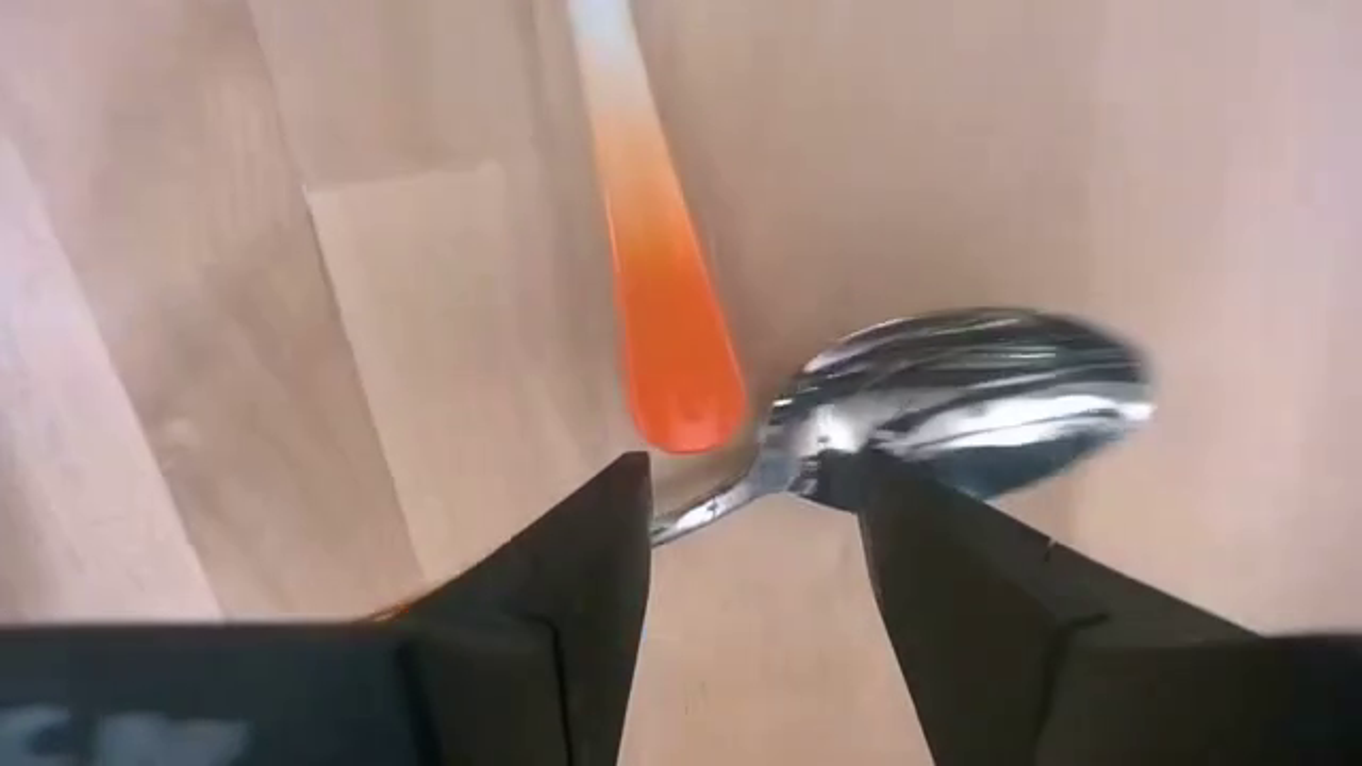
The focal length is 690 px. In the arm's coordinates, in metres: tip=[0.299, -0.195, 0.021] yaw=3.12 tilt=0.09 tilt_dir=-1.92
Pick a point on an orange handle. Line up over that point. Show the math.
Orange handle: pixel (656, 301)
Going straight down, the gripper lands at: (728, 437)
Offset right in the image ≈ -0.015 m
Offset up in the image ≈ 0.027 m
Image right, in the arm's axes = (cos(yaw), sin(yaw)) = (cos(3.12), sin(3.12)) = (-1.000, 0.022)
Image up, in the arm's axes = (-sin(yaw), cos(yaw)) = (-0.022, -1.000)
Move = offset right × image right + offset up × image up = -0.015 × (-1.000, 0.022) + 0.027 × (-0.022, -1.000) = (0.014, -0.027) m
Target = tip + move = (0.299, -0.195) + (0.014, -0.027) = (0.313, -0.222) m
Distance to move = √(0.014² + (-0.027)²) = 0.030 m
Lined up to begin with (within 0.02 m)? 0.030 ≥ 0.02, so no
